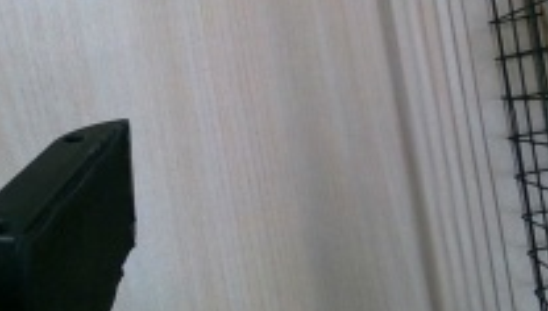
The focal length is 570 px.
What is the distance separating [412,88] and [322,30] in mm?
36

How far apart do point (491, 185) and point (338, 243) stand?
0.06 meters

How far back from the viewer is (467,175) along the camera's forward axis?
19.6 centimetres

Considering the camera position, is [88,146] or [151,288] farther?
[151,288]

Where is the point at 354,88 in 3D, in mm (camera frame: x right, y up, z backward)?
(28, 23, -194)

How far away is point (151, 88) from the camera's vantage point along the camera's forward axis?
194mm

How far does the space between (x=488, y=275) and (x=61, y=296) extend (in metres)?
0.16

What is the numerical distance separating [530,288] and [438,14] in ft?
0.33

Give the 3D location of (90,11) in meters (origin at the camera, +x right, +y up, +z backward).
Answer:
(-0.062, 0.049, -0.192)

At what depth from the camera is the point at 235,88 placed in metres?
0.19

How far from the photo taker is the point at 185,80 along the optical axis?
0.19m

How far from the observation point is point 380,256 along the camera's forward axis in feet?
0.65

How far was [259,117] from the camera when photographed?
19.5 cm

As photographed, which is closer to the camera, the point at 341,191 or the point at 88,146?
the point at 88,146

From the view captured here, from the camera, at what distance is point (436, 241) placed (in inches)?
7.81

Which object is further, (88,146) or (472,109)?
(472,109)

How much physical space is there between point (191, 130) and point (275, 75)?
0.112ft

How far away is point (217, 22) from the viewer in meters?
0.19

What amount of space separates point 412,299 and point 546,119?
0.08 meters

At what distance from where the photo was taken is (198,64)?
0.635 feet

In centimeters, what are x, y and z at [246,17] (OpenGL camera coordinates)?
(-0.9, 4.7, -19.2)
